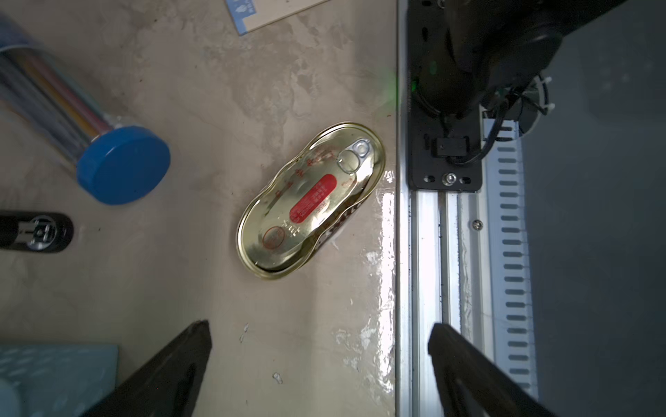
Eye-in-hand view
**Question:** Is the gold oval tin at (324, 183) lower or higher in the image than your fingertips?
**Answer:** higher

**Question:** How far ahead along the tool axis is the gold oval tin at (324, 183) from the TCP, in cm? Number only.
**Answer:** 11.8

